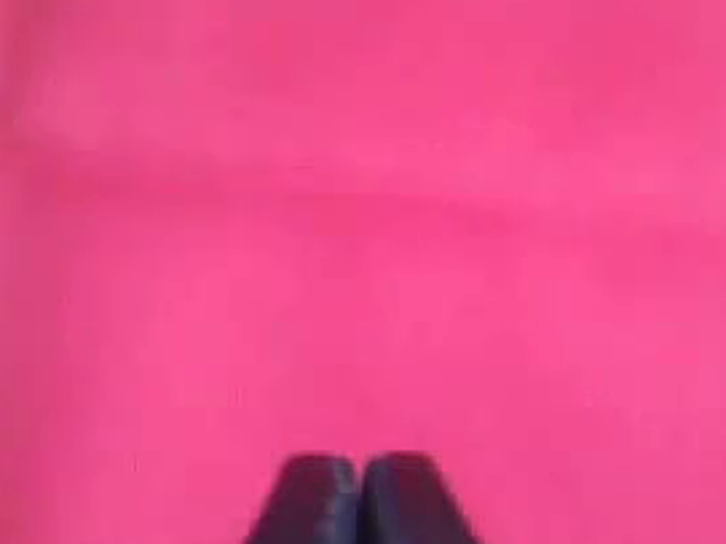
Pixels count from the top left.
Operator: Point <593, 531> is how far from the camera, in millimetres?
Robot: 207 millimetres
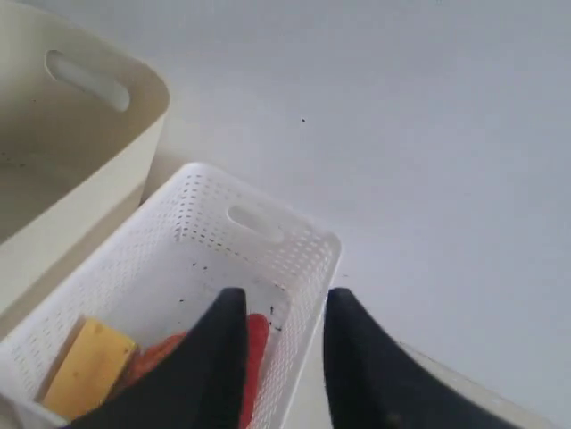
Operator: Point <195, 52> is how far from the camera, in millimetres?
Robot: 319 millimetres
